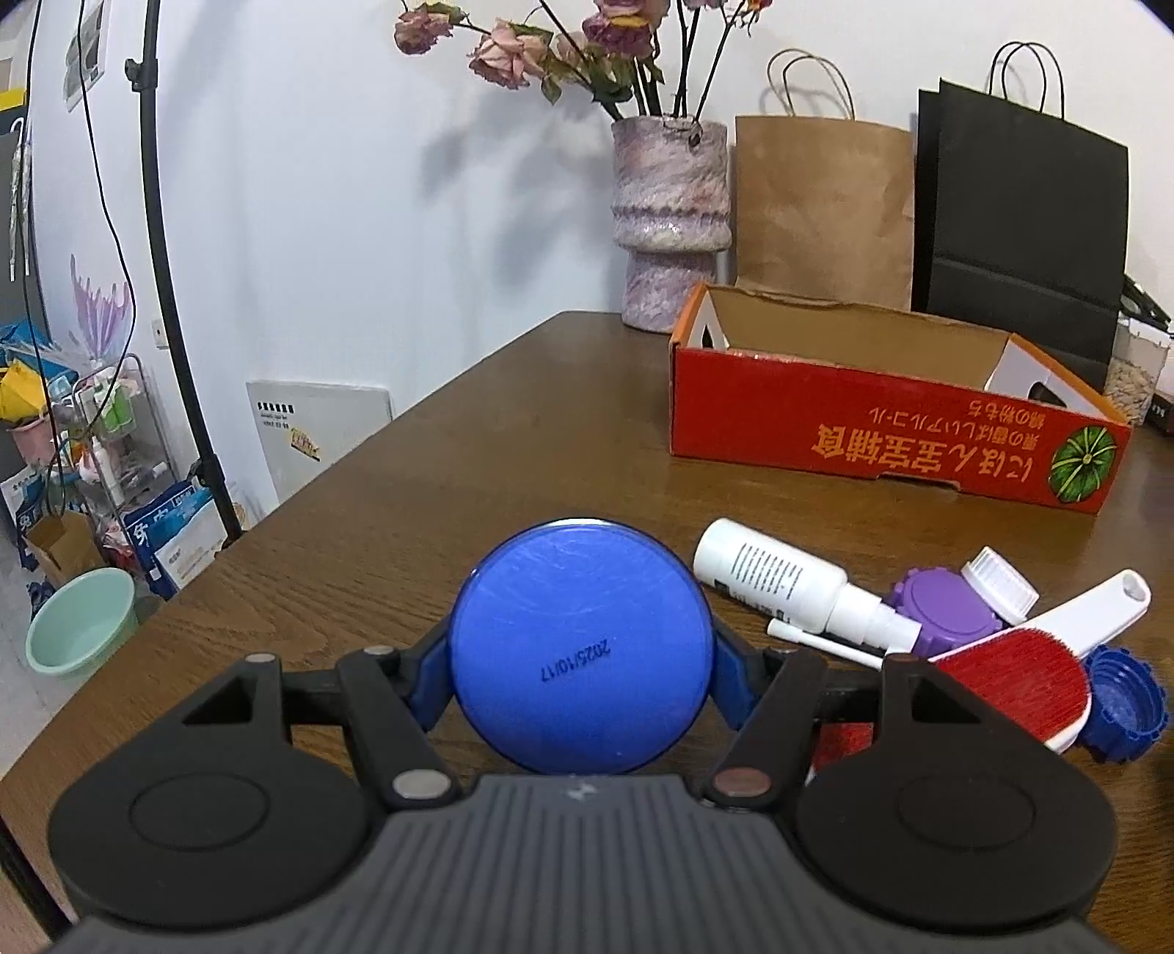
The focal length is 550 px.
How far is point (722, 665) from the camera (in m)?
0.120
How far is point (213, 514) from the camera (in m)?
1.103
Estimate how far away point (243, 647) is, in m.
0.198
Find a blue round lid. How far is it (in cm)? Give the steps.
Location: (580, 646)
Edges: (448, 646), (713, 646)
Size in the image = 713 − 448 = 265 px
Real size ≈ 6.2 cm
Depth = focal length × real size ÷ size in the image = 550 × 6.2 ÷ 265 = 12.9 cm
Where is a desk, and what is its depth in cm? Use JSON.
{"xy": [514, 441], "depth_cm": 35.5}
